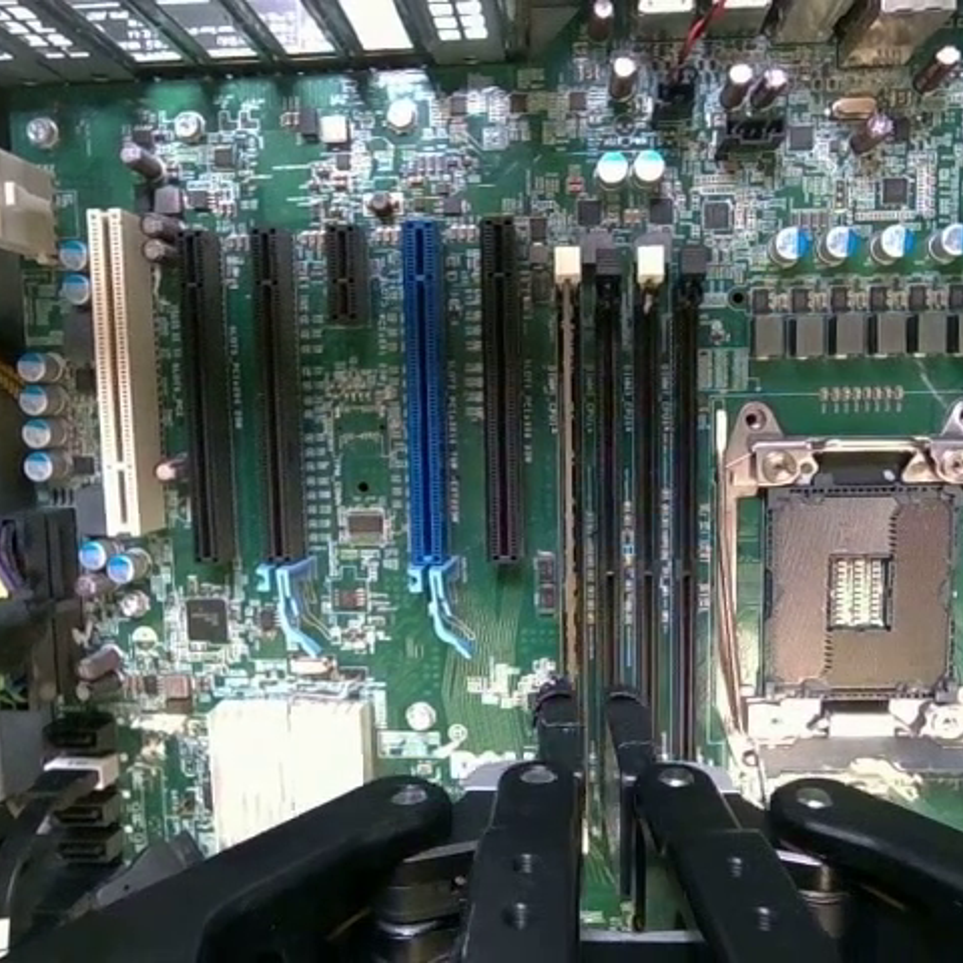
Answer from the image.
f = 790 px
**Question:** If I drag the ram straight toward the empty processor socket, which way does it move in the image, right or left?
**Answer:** Right.

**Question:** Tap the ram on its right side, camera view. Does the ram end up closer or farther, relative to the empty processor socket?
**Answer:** Farther.

